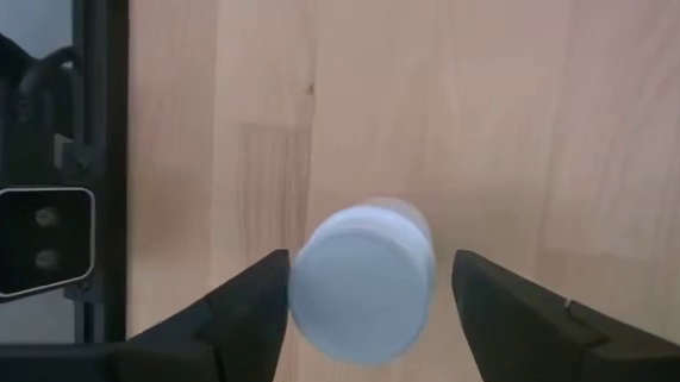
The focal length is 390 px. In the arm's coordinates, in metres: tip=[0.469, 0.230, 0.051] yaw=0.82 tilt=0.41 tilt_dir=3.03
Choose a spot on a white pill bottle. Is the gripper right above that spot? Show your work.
White pill bottle: at (361, 286)
Where the gripper would land: (369, 280)
Gap right in the picture ≈ 0.001 m
Gap up in the picture ≈ 0.002 m
Picture right, in the arm's axes = (cos(yaw), sin(yaw)) = (cos(0.82), sin(0.82)) = (0.682, 0.731)
Picture up, in the arm's axes = (-sin(yaw), cos(yaw)) = (-0.731, 0.682)
Move = gap right × picture right + gap up × picture up = 0.001 × (0.682, 0.731) + 0.002 × (-0.731, 0.682) = (-0.001, 0.002) m
Goal = tip + move = (0.469, 0.230) + (-0.001, 0.002) = (0.468, 0.232) m
Length of the move = √((-0.001)² + 0.002²) = 0.002 m
Lined up (within 0.02 m)? 0.002 < 0.02, so yes
